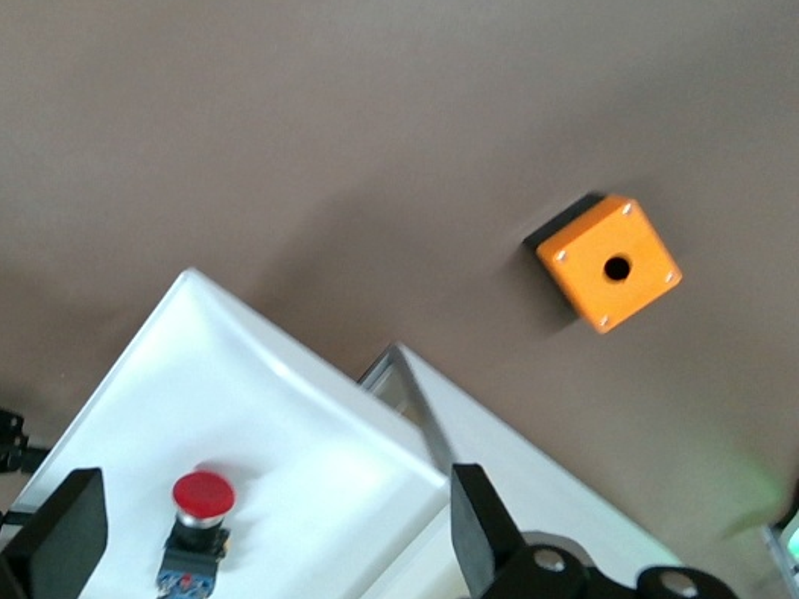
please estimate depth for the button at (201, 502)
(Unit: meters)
The depth is 0.348 m.
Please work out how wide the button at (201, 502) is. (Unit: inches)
That'd be about 1.5 in.
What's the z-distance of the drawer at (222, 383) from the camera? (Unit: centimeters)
That's 36.3 cm.
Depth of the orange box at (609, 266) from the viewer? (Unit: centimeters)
44.4 cm.
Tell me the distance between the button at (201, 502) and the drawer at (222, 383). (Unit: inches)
The distance is about 2.8 in.
